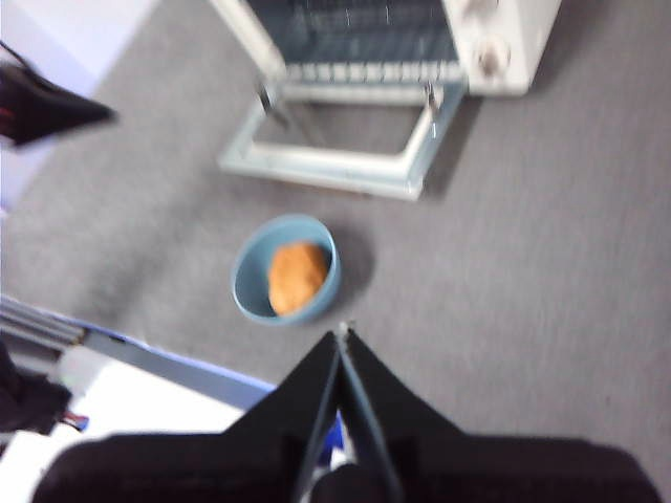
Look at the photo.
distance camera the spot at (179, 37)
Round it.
91 centimeters.

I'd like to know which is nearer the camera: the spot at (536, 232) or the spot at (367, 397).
The spot at (367, 397).

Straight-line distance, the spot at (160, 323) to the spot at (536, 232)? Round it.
44 centimeters.

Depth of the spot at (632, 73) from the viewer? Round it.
49 centimeters.

